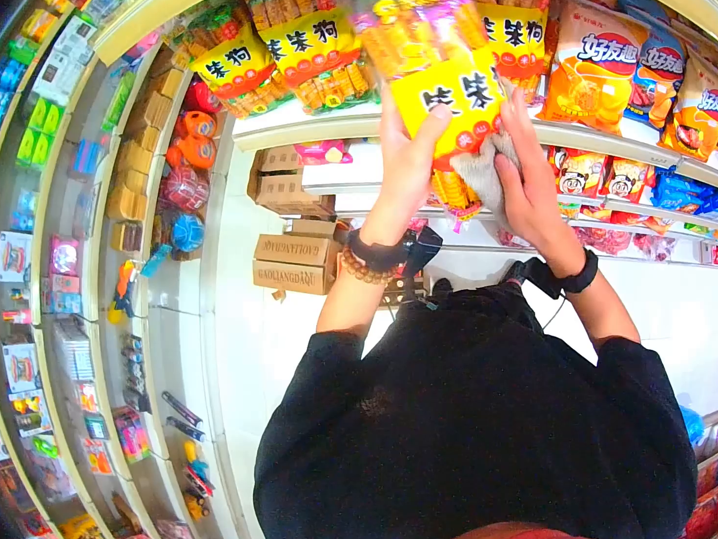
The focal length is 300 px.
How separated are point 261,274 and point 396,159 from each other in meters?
1.23

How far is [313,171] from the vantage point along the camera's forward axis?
32.93 inches

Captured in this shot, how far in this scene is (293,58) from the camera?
34.5 centimetres

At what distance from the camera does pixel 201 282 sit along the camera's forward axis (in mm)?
1740

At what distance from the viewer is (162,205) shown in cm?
155.7

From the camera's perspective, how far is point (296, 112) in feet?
1.53

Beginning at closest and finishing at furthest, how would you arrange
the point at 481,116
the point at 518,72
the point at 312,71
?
the point at 481,116 → the point at 518,72 → the point at 312,71

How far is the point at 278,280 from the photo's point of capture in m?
1.39

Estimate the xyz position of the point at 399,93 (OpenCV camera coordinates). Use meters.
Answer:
(0.033, -0.160, 0.238)

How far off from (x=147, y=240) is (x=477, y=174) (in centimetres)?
167.6

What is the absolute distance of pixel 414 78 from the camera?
220 millimetres

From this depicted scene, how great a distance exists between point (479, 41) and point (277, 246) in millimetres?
1266

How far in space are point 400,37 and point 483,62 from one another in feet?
0.28

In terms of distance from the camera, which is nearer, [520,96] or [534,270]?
[520,96]

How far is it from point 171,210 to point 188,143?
422 millimetres

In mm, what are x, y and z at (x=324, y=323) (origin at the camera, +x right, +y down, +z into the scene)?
(-48, 75, 413)

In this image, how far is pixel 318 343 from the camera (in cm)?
41.1

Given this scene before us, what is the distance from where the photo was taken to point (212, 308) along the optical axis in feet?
6.04

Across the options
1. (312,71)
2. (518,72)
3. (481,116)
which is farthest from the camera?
(312,71)

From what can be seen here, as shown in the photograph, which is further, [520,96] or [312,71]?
[312,71]

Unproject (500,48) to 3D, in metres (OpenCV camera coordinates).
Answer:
(0.171, -0.286, 0.276)

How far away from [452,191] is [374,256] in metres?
0.12
